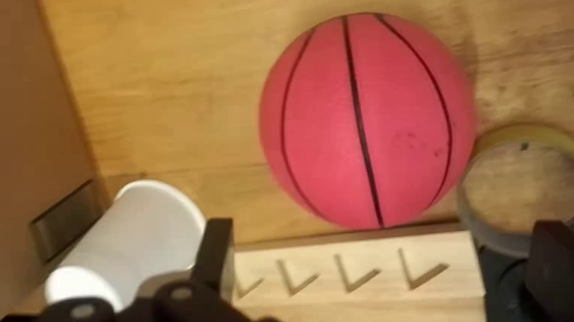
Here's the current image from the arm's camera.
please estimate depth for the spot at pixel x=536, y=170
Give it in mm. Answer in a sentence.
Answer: The spot at pixel x=536, y=170 is at a depth of 354 mm.
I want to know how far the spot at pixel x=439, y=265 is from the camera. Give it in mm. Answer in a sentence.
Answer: Looking through the camera, the spot at pixel x=439, y=265 is about 391 mm away.
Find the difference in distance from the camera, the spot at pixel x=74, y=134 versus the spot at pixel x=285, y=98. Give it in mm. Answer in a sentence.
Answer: The spot at pixel x=74, y=134 sits deeper in the scene than the spot at pixel x=285, y=98, by 158 mm.
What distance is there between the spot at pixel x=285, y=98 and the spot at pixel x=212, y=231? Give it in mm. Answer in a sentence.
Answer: A string stretched from the spot at pixel x=285, y=98 to the spot at pixel x=212, y=231 would measure 154 mm.
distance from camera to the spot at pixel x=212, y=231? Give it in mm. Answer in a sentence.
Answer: Looking through the camera, the spot at pixel x=212, y=231 is about 146 mm away.
